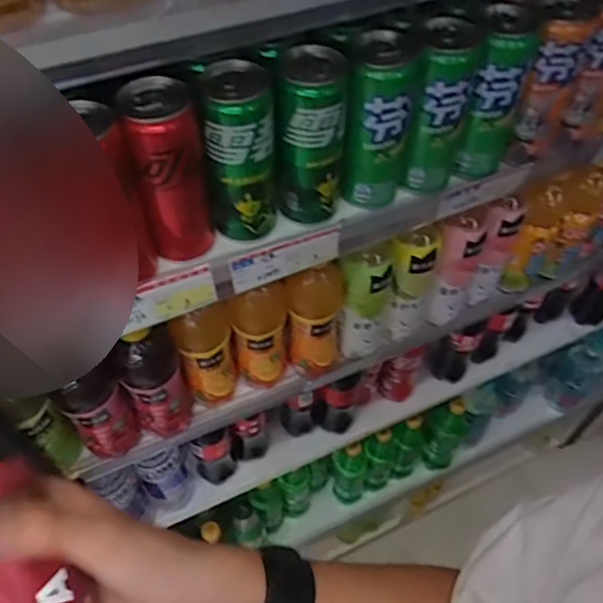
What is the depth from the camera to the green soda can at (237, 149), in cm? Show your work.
Opposite edges: (232, 58), (248, 241)
True size across the line of sight ≈ 15.1 cm
Apparent size = √((248 - 232)² + (241 - 58)²) = 184 px
Focal length ≈ 570 px
Distance from the camera = focal length · true size / apparent size = 570 · 15.1 / 184 = 46.8 cm
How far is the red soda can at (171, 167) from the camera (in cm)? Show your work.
Opposite edges: (146, 76), (196, 257)
True size across the line of sight ≈ 15.0 cm
Apparent size = √((196 - 146)² + (257 - 76)²) = 188 px
Distance from the camera = focal length · true size / apparent size = 570 · 15.0 / 188 = 45.5 cm
